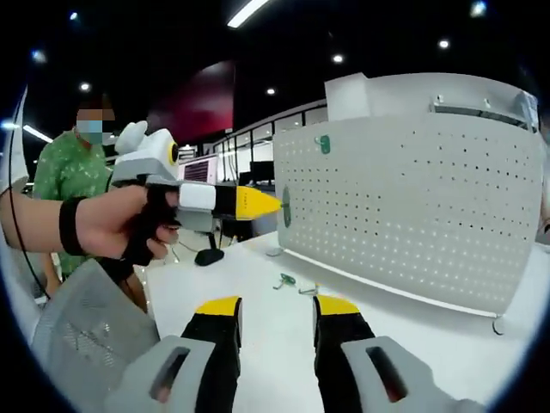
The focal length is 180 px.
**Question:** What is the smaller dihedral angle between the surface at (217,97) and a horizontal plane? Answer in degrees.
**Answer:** 89

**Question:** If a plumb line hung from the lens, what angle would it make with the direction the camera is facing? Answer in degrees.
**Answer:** 78

